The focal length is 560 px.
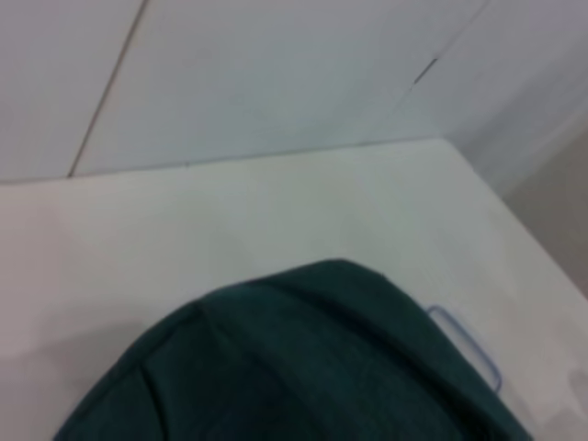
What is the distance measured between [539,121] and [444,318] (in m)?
0.73

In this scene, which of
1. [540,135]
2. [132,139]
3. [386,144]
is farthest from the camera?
[540,135]

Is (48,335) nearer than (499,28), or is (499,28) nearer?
(48,335)

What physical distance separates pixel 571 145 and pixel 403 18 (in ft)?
4.38

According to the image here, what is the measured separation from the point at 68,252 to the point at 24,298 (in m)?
0.05

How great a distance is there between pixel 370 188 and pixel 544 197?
1263mm

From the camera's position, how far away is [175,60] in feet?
1.30

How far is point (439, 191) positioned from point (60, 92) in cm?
54.1

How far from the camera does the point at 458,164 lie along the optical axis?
85.6cm

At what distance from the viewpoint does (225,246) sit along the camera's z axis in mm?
488

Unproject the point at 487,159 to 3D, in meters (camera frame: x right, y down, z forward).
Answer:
(0.421, -0.136, 1.190)

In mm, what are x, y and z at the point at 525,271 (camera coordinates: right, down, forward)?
(318, 64, 756)

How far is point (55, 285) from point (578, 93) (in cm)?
109.4

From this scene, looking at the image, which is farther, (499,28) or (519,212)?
(519,212)

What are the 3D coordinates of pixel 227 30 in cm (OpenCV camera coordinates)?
(-4.3, -13.7, 40.0)

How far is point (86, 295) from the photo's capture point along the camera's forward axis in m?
0.39

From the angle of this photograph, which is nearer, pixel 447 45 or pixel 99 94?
pixel 99 94

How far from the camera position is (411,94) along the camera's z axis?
675mm

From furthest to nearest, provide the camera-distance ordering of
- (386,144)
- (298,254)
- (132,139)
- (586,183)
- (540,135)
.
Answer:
(586,183) → (540,135) → (386,144) → (298,254) → (132,139)

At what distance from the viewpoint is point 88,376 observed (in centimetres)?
35.5

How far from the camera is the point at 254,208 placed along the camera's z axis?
0.54m

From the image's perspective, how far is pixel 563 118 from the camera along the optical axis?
1.26 metres

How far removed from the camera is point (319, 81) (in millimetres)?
529
